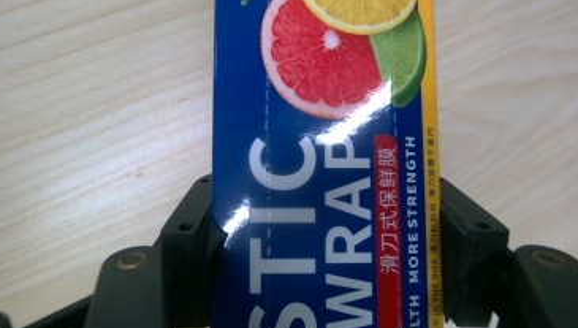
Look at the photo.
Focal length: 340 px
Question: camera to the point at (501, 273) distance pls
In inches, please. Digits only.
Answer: 2.8

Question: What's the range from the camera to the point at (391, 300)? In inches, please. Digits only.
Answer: 3.0

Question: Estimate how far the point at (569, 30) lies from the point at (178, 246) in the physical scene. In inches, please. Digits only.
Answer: 8.8

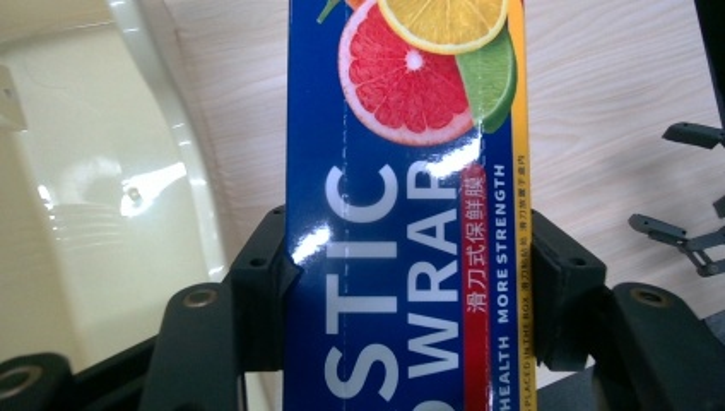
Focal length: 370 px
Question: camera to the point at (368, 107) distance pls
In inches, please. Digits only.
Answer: 3.2

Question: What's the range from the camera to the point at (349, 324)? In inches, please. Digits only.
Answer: 3.0

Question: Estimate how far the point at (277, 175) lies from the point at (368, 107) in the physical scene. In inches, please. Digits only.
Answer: 10.3

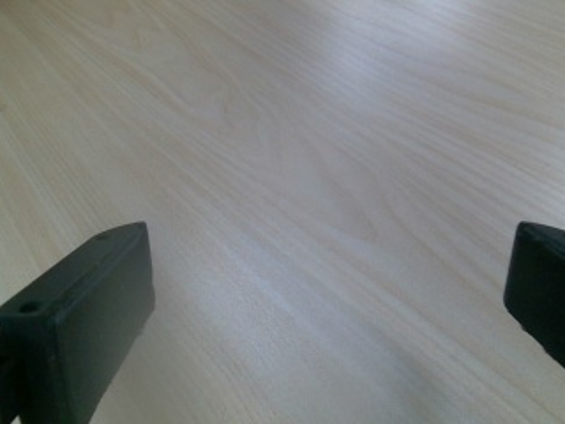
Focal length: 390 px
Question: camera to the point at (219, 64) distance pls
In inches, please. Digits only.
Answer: 9.4

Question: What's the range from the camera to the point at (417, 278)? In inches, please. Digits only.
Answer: 6.1

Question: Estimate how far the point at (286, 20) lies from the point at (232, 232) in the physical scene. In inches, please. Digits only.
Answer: 6.8

